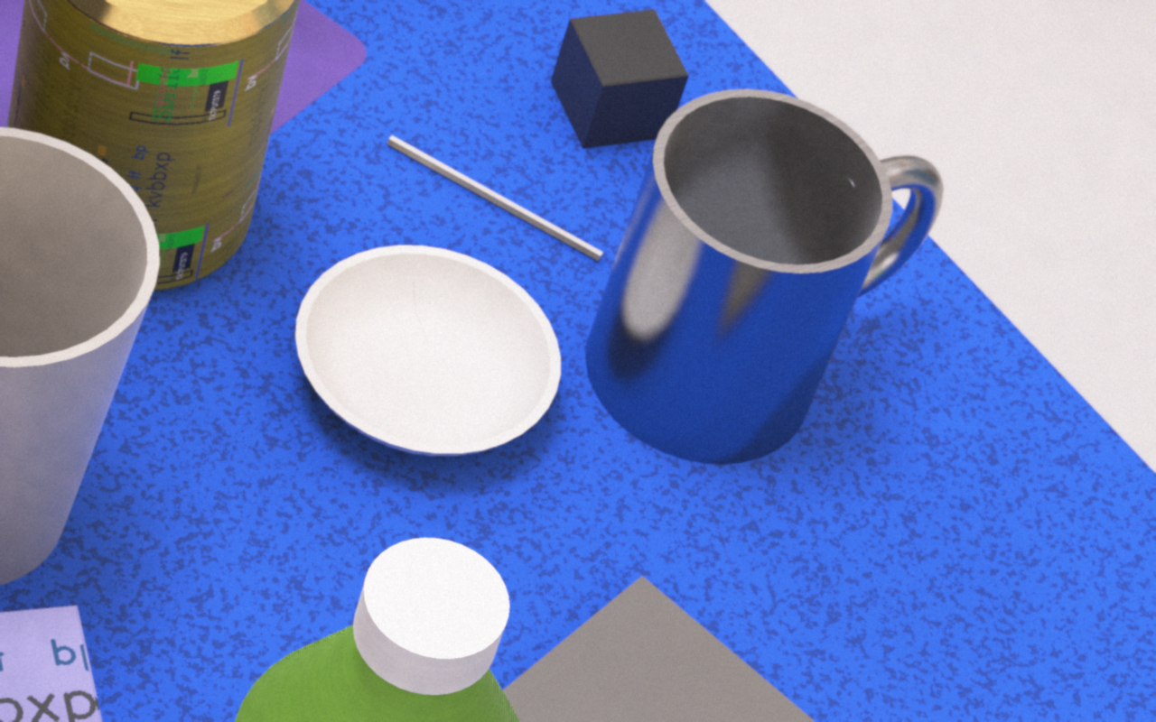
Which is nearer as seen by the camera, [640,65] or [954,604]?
[954,604]

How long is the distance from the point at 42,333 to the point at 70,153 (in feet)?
0.206

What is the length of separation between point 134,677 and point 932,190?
0.274m

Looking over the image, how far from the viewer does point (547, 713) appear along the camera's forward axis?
930 mm

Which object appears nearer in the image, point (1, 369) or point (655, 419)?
point (1, 369)

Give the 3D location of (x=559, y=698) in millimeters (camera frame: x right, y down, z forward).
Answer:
(-5, 91, 933)

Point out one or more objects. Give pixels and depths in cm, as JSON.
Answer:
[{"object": "bowl", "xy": [427, 350], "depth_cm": 100.7}, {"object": "block", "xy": [618, 78], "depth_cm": 106.0}]

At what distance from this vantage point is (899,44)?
224.8 cm

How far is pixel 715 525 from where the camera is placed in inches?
39.13

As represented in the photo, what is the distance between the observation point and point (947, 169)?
218.3cm

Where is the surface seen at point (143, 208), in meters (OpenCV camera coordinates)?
(-0.110, -0.038, 0.877)

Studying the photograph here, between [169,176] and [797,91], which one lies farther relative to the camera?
[797,91]

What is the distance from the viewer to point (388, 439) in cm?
96.5

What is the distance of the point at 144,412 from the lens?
974mm

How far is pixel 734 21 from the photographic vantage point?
7.308ft

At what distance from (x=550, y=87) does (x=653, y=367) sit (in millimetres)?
141

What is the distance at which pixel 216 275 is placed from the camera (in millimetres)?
1013

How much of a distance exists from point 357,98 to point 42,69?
146mm
